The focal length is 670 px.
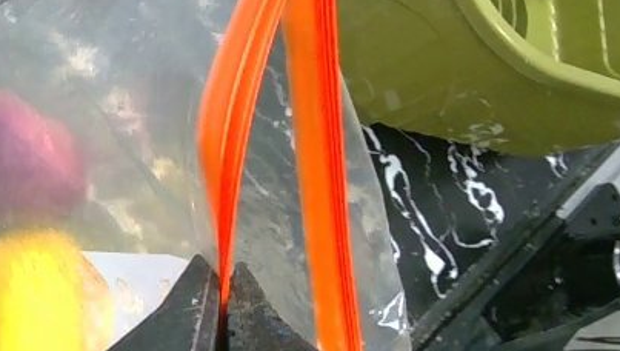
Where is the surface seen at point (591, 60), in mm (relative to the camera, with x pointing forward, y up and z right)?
(574, 94, 228)

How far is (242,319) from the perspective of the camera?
102mm

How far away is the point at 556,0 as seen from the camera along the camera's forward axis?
0.60m

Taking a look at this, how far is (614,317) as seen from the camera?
593mm

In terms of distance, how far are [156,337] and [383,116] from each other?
0.38m

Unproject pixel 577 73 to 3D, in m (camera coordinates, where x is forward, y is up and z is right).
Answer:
(0.360, 0.052, 0.136)

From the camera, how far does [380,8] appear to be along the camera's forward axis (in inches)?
15.73

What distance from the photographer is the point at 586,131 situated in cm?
46.0

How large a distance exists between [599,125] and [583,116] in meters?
0.03

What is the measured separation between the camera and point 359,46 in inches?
16.80

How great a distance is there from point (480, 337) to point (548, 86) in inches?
8.80

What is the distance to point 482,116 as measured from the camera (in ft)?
1.43

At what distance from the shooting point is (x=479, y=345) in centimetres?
51.1

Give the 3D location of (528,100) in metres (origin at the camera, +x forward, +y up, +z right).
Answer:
(0.396, 0.042, 0.123)

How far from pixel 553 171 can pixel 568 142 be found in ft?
0.35

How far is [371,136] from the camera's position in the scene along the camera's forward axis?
499 millimetres
